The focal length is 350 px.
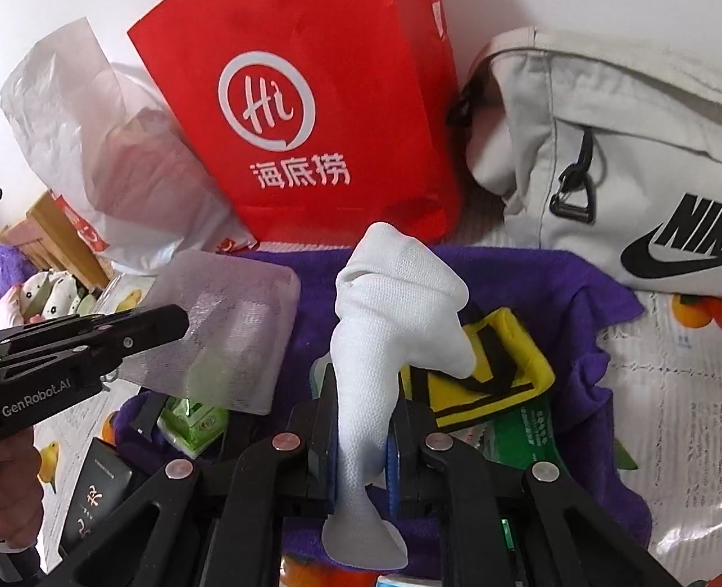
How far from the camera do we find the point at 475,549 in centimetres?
4.6

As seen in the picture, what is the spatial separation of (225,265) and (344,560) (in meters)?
0.164

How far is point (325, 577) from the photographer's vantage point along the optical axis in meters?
0.158

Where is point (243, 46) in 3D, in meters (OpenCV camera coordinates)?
(-0.081, -0.168, 0.183)

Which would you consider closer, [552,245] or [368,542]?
[368,542]

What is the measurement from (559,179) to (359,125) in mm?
140

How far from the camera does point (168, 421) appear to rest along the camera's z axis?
21.3 centimetres

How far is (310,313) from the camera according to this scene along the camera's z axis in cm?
28.4

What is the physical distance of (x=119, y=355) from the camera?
13.0cm

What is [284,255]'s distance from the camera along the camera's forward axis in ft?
0.962

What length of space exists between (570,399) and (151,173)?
1.326 feet

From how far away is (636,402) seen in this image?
0.547 ft

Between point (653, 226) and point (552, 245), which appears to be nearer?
point (653, 226)

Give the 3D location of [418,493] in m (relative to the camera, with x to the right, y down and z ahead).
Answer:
(0.013, 0.045, 0.068)

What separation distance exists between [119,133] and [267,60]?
0.649 feet

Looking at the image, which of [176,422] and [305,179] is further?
[305,179]

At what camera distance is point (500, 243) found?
0.285m
